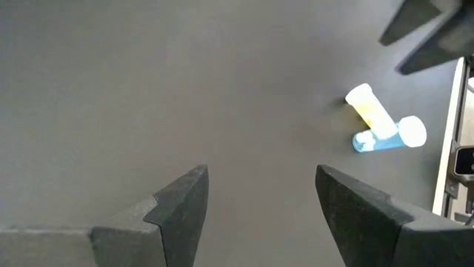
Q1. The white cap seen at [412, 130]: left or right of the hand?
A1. Right.

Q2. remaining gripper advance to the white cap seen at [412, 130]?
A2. About 105 millimeters.

